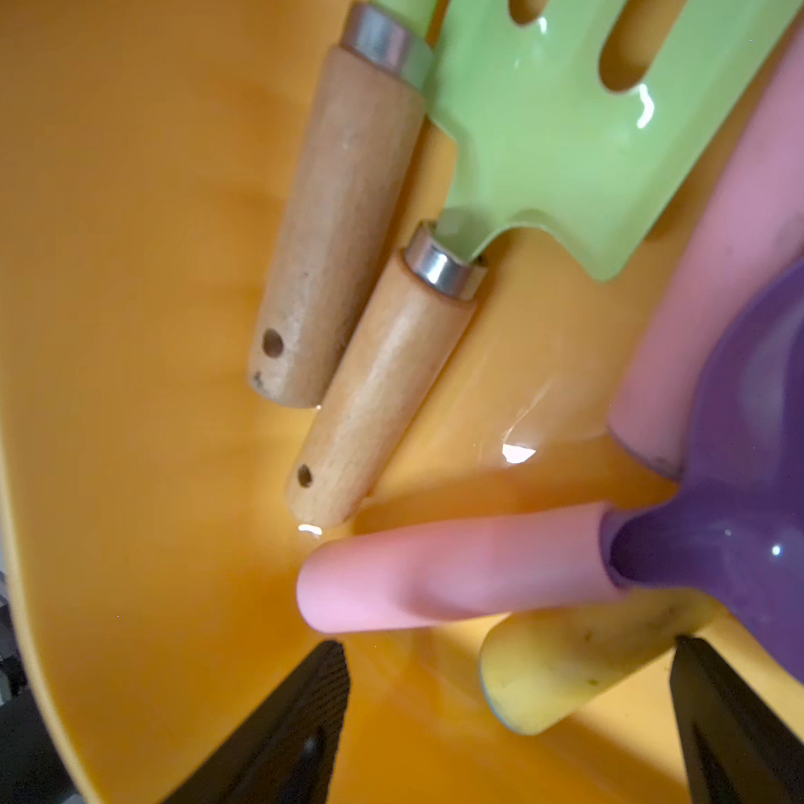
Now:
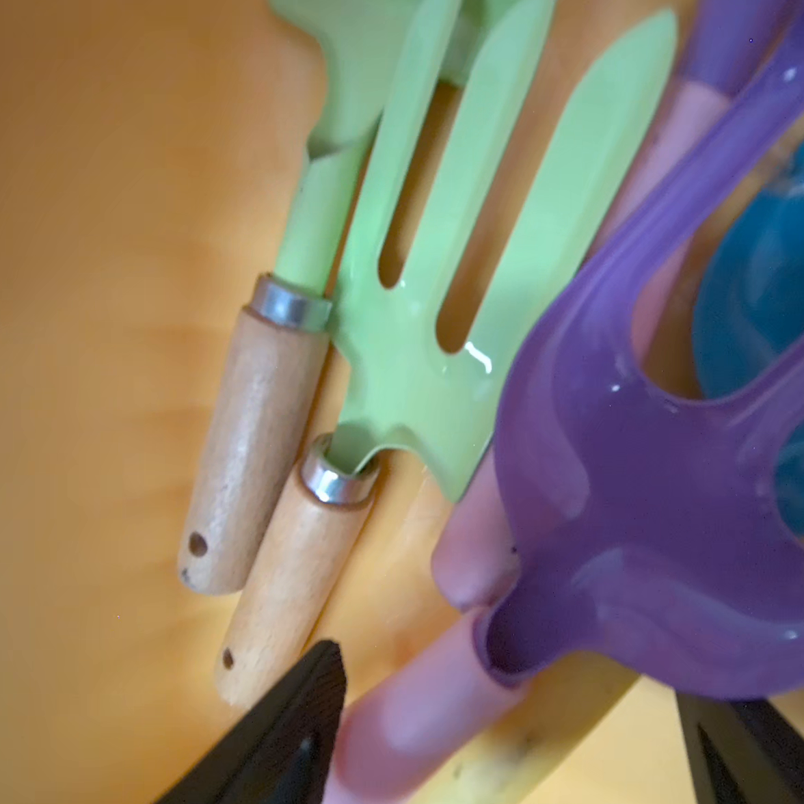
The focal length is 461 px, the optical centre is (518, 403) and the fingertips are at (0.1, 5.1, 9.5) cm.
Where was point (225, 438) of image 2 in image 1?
[308, 212]
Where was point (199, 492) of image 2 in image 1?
[275, 279]
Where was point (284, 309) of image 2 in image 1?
[383, 43]
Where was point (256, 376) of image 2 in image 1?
[347, 132]
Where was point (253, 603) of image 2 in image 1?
[339, 412]
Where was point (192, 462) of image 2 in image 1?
[268, 239]
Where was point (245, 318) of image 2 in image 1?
[336, 56]
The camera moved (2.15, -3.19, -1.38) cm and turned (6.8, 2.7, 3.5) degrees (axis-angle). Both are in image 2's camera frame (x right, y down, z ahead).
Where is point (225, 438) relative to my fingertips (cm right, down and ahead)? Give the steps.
In image 1: (308, 212)
Lens distortion: small, but non-square pixels can throw off triangulation
Estimated depth ~ 11.7 cm
Right of the camera = (x - centre x) * depth / focal length = (225 - 518) * 11.7 / 461 = -7.4 cm
Down from the camera = (y - centre y) * depth / focal length = (438 - 403) * 11.7 / 461 = 0.9 cm
Offset = (right, down, depth) - fingertips = (-7.4, 0.9, 11.7) - (0.1, 5.1, 9.5) = (-7.5, -4.2, 2.2) cm
Between the fingers? no
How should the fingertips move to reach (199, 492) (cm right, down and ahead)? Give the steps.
In image 1: (275, 279)
Lens distortion: small, but non-square pixels can throw off triangulation
Estimated depth ~ 12.5 cm
Right of the camera = (x - centre x) * depth / focal length = (199 - 518) * 12.5 / 461 = -8.6 cm
Down from the camera = (y - centre y) * depth / focal length = (492 - 403) * 12.5 / 461 = 2.4 cm
Offset = (right, down, depth) - fingertips = (-8.6, 2.4, 12.5) - (0.1, 5.1, 9.5) = (-8.7, -2.7, 3.0) cm
Between the fingers? no
